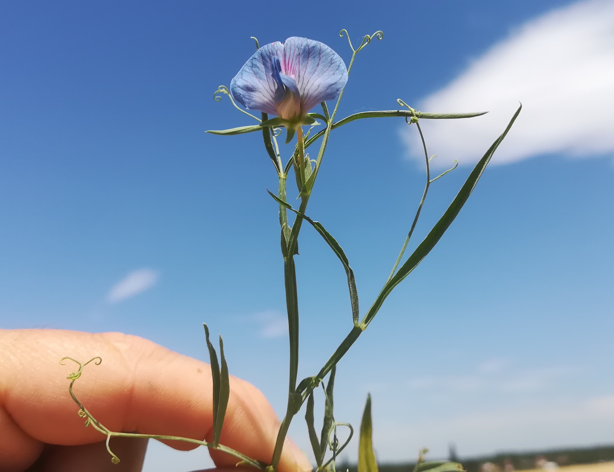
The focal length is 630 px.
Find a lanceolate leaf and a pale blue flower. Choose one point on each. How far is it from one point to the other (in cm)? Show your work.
Lanceolate leaf: pixel (438, 226), depth ≈ 9.7 cm
Pale blue flower: pixel (289, 79), depth ≈ 9.4 cm
Difference in the image plane ≈ 3.2 cm
Depth difference = 9.7 - 9.4 = 0.3 cm
Distance = √(difference in the image plane² + depth difference²) = √(3.2² + 0.3²) = 3.2 cm
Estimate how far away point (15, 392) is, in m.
0.14
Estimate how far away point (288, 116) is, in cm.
9.8
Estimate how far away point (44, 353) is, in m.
0.14
